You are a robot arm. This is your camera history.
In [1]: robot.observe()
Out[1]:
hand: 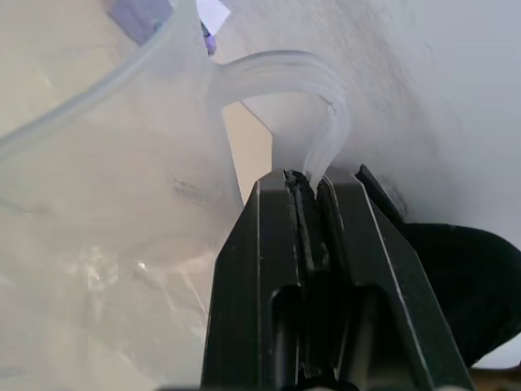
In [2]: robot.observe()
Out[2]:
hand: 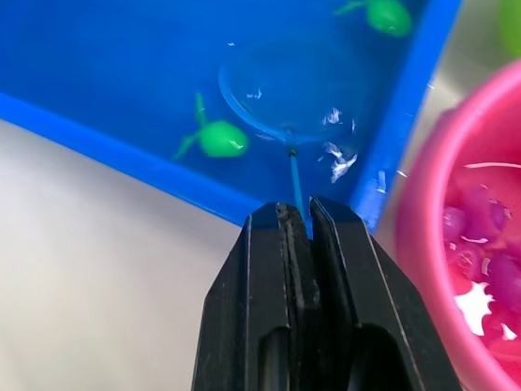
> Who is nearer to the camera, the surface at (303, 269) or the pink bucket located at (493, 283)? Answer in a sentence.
The closer one is the surface at (303, 269).
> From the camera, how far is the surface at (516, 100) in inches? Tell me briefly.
Close to 4.3in.
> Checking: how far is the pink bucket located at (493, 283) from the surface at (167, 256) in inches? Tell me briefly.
Roughly 6.0in in a straight line.
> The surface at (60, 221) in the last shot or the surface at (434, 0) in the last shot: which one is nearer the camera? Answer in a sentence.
The surface at (434, 0) in the last shot is nearer.
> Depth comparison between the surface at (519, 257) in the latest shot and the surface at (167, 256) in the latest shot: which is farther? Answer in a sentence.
It's the surface at (167, 256) in the latest shot.
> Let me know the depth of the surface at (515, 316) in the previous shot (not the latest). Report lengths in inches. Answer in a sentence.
It's roughly 31.3in from the lens.
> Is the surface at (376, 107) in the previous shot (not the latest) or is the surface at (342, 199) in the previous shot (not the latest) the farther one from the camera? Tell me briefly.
the surface at (376, 107) in the previous shot (not the latest)
